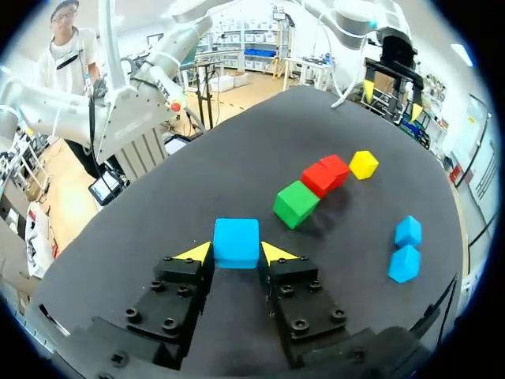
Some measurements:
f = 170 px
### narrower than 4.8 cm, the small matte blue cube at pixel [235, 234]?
yes

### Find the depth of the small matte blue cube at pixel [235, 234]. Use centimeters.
11.0 cm

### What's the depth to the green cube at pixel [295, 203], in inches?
5.7 in

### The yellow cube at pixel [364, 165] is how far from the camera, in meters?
0.190 m

